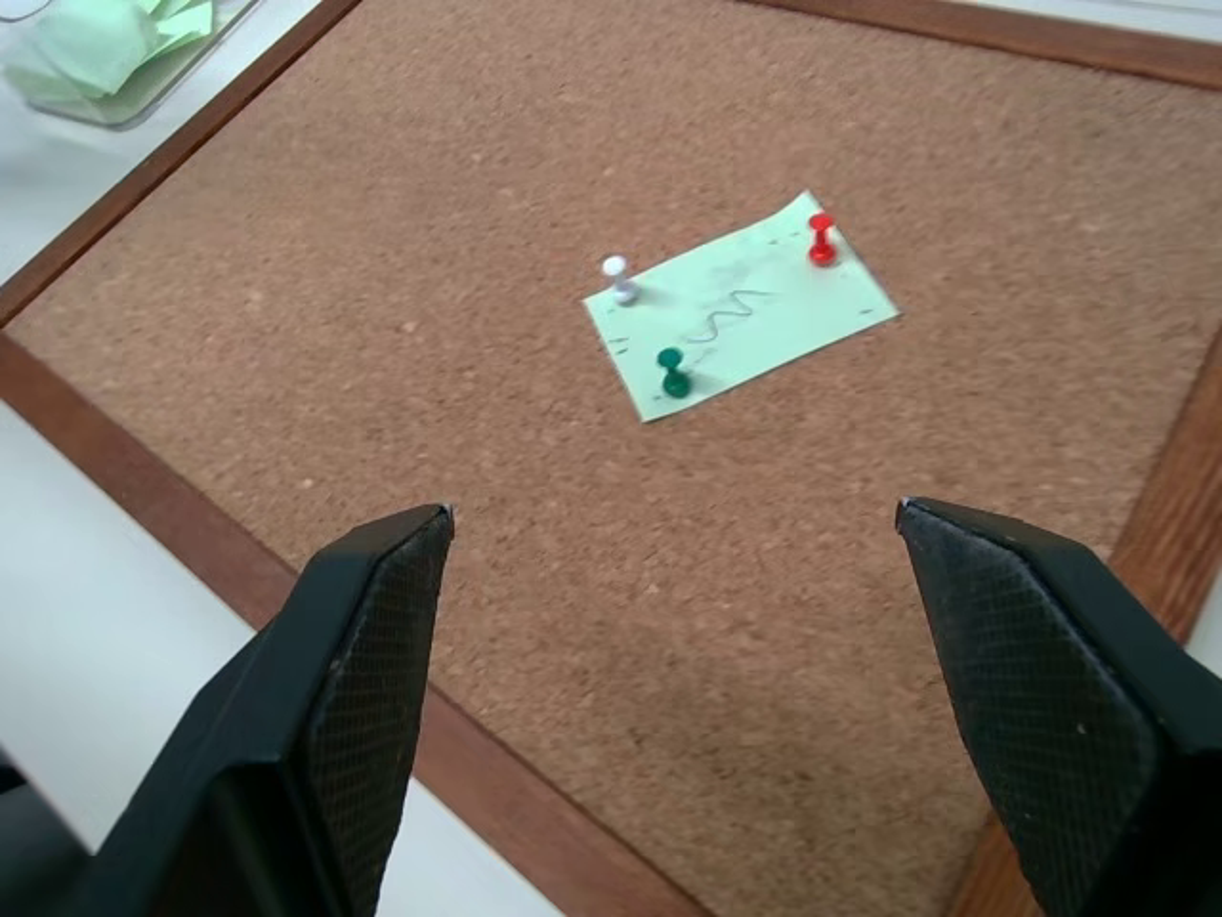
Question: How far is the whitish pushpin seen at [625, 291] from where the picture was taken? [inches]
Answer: 8.7 in

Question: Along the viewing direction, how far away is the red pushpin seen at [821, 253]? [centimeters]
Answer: 21.5 cm

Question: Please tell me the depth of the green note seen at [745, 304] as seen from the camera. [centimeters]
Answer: 21.5 cm

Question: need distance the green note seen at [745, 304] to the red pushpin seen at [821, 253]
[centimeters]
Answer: 2.7 cm

